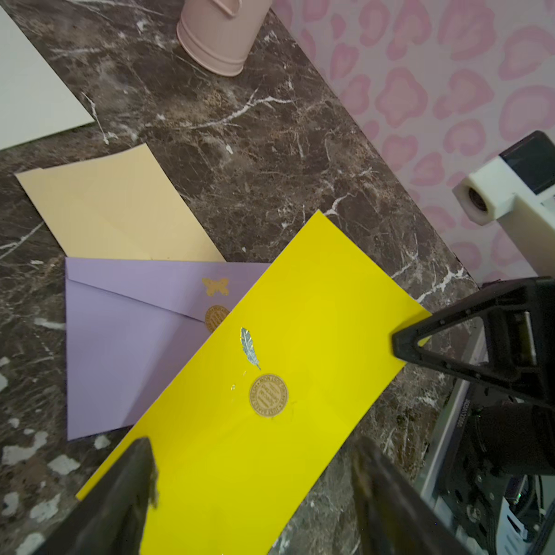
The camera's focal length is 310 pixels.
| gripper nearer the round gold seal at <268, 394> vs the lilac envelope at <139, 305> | the round gold seal |
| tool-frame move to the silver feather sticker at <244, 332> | 0.5 centimetres to the left, 3.5 centimetres down, 10.4 centimetres forward |
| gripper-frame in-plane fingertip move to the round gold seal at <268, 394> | 1.1 centimetres to the right, 6.7 centimetres down |
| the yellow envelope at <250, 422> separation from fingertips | 11.0 centimetres |
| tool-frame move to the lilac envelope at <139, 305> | 8.3 centimetres to the left, 3.4 centimetres down, 13.4 centimetres forward |
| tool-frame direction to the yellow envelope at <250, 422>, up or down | down |
